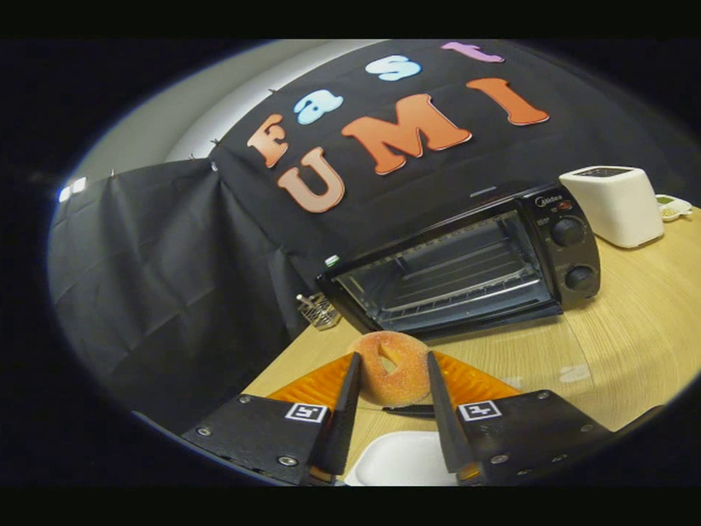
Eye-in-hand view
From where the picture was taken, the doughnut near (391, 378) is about 12 centimeters away.
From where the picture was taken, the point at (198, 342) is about 73 centimeters away.
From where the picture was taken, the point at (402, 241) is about 27 centimeters away.
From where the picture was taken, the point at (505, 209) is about 20 centimeters away.
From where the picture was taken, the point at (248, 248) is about 103 centimeters away.
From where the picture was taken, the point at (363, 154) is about 77 centimeters away.
